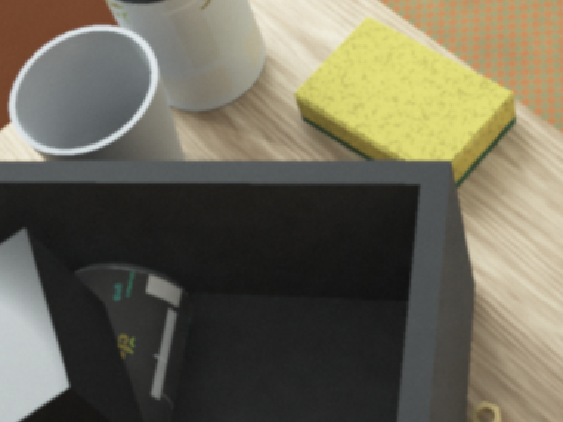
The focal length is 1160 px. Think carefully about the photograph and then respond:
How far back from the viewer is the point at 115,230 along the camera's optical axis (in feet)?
1.913

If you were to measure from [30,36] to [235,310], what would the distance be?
0.609 meters

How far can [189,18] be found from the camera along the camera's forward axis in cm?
62.6

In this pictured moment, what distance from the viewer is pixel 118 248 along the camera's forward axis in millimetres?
601

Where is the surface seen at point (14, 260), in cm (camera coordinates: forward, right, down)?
(51.3, -11.9, 2.2)

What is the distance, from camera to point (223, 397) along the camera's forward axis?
601 mm

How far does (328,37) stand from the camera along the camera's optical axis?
2.323ft

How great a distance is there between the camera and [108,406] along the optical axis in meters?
0.478

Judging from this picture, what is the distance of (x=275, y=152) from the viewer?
2.212ft

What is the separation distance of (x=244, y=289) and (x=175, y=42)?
14.2cm

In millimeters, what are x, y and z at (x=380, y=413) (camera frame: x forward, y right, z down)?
(578, 48, 100)

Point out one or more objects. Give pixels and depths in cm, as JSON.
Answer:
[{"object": "cup", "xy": [95, 99], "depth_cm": 65.9}, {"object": "block", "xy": [34, 384], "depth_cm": 45.9}, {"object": "sponge", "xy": [405, 102], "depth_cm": 63.9}]

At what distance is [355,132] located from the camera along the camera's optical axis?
2.093 ft
